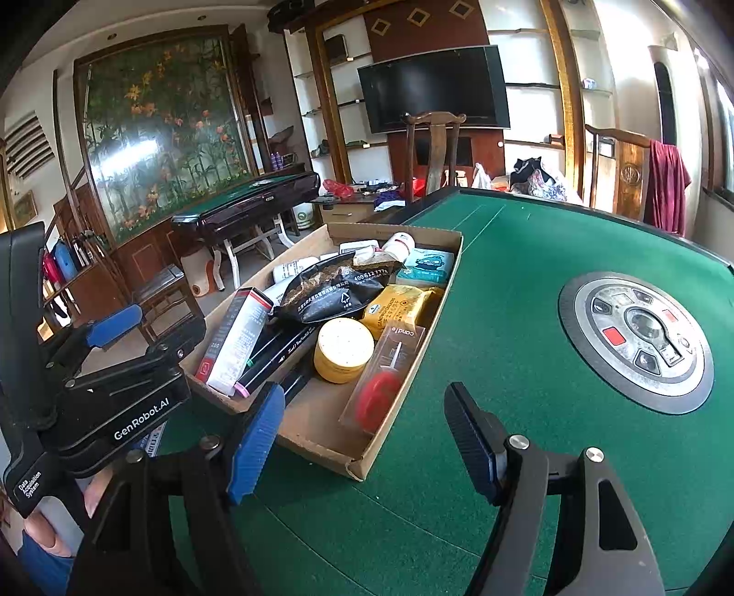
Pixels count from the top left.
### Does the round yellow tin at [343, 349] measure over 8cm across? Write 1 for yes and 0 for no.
0

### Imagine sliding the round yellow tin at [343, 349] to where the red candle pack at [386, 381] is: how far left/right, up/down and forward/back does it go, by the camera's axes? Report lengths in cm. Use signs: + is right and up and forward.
3.0, -2.1, -0.8

